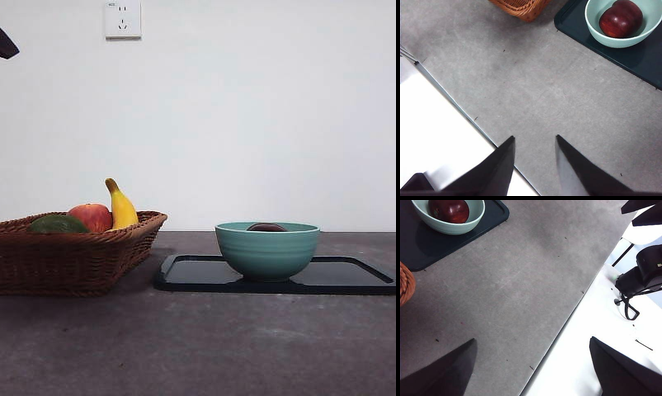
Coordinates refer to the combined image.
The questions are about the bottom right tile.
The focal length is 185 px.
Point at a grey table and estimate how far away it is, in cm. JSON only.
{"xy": [523, 290], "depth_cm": 38.0}
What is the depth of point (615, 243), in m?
0.59
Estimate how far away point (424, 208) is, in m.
0.34
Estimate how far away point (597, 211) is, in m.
0.63
